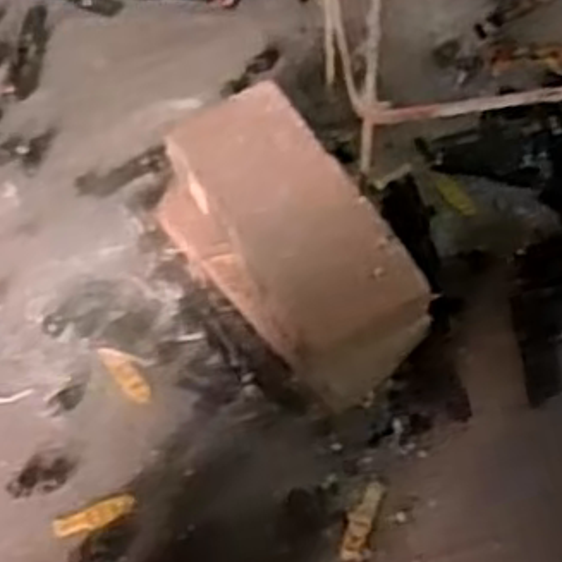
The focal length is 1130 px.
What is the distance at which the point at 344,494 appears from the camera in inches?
32.18

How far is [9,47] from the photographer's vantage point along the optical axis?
971 millimetres

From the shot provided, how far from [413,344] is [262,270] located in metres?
0.128

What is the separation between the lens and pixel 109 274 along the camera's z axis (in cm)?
89.0

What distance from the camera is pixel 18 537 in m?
0.815

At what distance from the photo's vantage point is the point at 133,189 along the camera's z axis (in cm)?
91.0

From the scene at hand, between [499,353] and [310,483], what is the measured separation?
0.178 m

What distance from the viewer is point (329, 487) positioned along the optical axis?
0.819 metres

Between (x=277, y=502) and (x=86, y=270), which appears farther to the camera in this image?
(x=86, y=270)

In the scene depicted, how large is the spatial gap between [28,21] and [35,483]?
40.4cm

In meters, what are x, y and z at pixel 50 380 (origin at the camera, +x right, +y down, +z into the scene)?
(-0.174, 0.075, 0.864)

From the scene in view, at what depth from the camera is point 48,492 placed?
82.7 cm

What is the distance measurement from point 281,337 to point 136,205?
0.543 ft

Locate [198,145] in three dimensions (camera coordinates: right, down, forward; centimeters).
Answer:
(-6.1, -10.0, 83.0)

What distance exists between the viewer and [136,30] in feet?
3.197

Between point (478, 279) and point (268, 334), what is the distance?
174 millimetres

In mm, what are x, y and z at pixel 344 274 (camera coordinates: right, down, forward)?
(44, -5, 789)

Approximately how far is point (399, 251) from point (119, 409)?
0.788 feet

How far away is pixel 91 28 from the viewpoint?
3.200 feet

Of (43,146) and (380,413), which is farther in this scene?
(43,146)

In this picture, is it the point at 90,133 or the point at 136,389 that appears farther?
the point at 90,133
